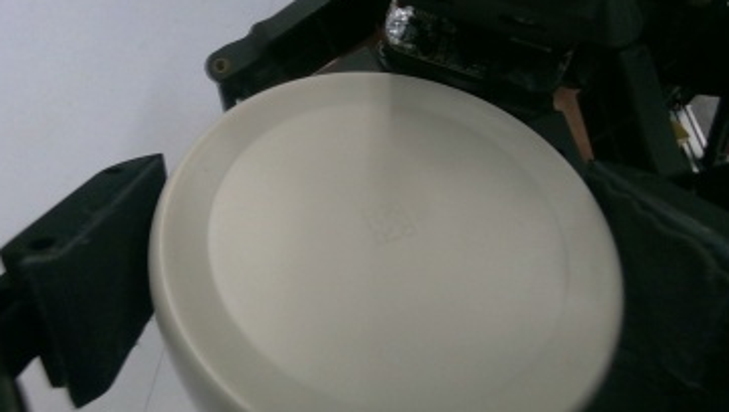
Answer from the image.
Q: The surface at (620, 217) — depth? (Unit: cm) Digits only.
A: 8.3
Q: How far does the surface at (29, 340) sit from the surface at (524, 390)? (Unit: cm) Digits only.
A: 7.4
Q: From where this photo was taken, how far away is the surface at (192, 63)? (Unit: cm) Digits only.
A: 32.8
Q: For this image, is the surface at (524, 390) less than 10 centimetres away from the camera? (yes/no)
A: Yes.
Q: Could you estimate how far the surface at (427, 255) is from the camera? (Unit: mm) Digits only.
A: 76
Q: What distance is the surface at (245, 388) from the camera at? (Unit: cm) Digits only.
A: 5.9
